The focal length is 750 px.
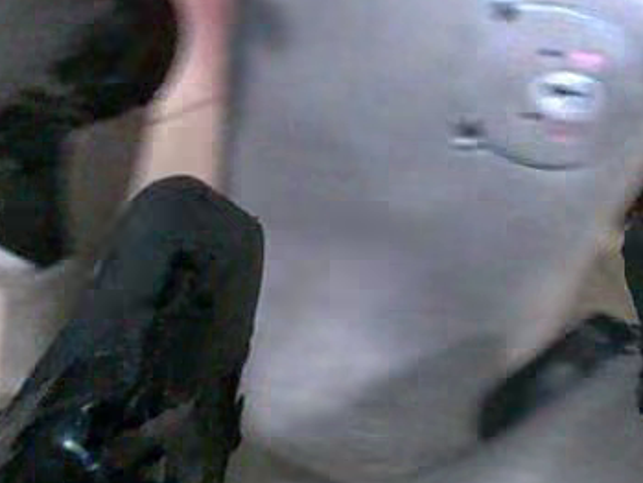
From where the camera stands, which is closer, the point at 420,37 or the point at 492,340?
the point at 420,37

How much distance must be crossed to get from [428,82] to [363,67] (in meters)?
0.034

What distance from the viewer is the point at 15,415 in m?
0.064

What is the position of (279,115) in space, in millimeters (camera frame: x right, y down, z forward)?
(-22, -68, 397)

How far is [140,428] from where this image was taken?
6.5 centimetres

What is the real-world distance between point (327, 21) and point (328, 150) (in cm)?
6.8

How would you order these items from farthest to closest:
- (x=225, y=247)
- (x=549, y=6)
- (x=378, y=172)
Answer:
(x=378, y=172) > (x=549, y=6) > (x=225, y=247)

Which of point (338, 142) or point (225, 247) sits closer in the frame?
point (225, 247)

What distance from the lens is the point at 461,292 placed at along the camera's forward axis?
1.337ft

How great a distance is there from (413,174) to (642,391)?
286 millimetres

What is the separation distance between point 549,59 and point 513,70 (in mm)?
18

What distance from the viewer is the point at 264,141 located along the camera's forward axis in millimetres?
408

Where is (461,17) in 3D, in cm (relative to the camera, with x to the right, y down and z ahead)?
(6.5, -10.5, 33.7)

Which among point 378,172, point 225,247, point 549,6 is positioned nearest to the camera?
point 225,247

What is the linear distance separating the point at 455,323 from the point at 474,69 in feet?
0.486

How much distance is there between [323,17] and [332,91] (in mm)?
37

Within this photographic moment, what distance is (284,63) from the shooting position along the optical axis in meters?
0.382

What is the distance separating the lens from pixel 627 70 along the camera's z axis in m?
0.324

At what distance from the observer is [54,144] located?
43.5 cm

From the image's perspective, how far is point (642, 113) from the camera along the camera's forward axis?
0.334 m

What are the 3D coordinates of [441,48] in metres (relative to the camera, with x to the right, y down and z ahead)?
(0.057, -0.092, 0.346)

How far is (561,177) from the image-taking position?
0.355m
